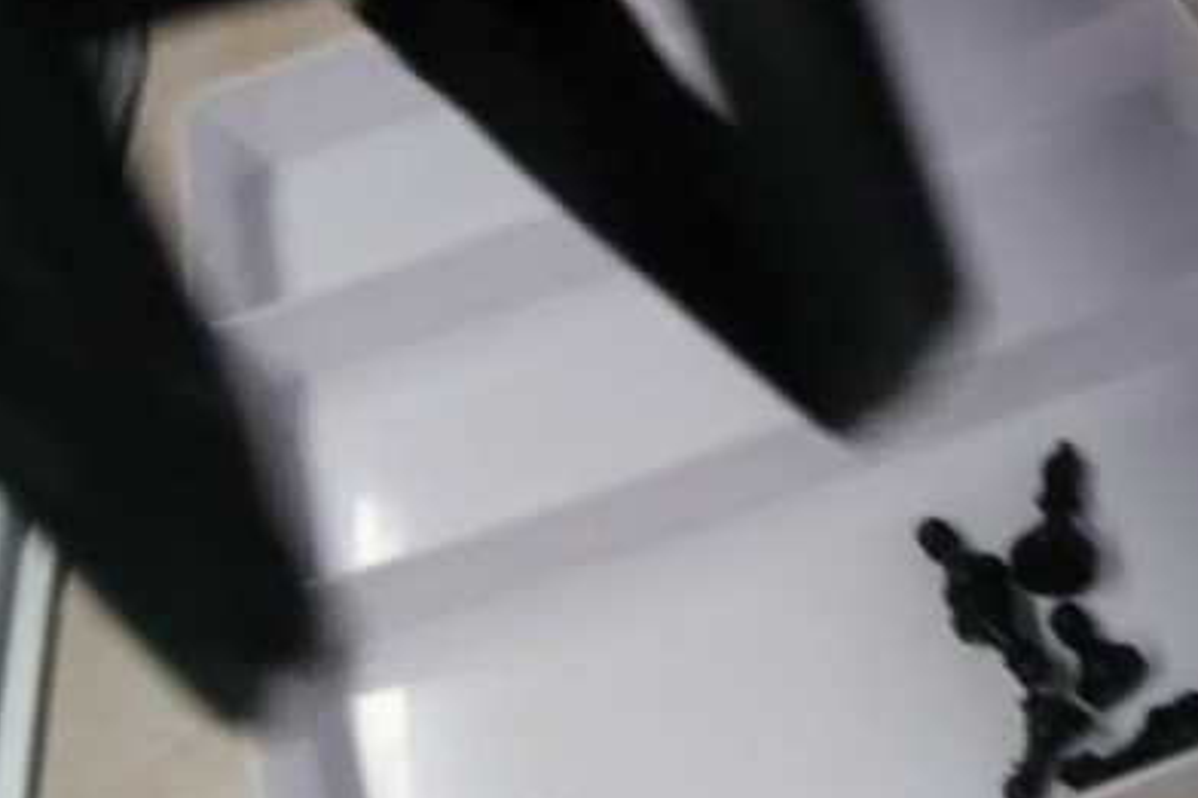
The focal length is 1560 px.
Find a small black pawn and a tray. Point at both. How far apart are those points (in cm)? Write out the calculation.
Small black pawn: pixel (1113, 668), depth ≈ 31.8 cm
Tray: pixel (637, 606), depth ≈ 35.6 cm
Offset across the image ≈ 10.2 cm
Depth offset = 35.6 - 31.8 = 3.8 cm
Total distance = √(offset across the image² + depth offset²) = √(10.2² + 3.8²) = 10.9 cm
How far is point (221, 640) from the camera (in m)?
0.072
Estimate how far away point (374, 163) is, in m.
0.449
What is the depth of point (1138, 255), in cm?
38.8
